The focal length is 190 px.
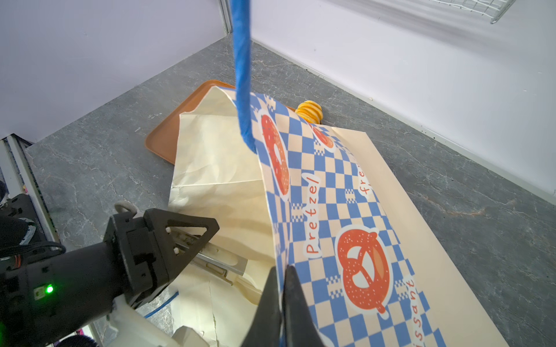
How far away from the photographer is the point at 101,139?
505 millimetres

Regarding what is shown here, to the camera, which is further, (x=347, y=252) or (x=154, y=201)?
(x=154, y=201)

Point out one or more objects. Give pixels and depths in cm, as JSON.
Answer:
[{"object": "paper bag", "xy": [345, 210], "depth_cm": 17.0}]

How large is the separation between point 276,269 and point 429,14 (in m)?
0.521

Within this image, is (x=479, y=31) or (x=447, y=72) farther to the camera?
(x=447, y=72)

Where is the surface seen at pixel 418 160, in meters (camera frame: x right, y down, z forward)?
(0.308, -0.014, 0.439)

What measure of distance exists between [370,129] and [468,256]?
29.4cm

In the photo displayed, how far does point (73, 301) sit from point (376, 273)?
0.223m

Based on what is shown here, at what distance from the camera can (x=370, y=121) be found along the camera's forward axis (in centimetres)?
50.0

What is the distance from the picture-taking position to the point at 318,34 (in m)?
0.551

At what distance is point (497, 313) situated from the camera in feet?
0.986

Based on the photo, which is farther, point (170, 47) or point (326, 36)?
point (170, 47)

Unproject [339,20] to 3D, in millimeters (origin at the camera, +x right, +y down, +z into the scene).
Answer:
(148, -347, 493)

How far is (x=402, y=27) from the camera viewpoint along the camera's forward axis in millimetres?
416

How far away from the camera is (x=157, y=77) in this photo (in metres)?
0.628

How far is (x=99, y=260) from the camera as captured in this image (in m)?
0.159

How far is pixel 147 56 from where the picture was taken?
0.639 metres

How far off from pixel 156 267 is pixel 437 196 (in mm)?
483
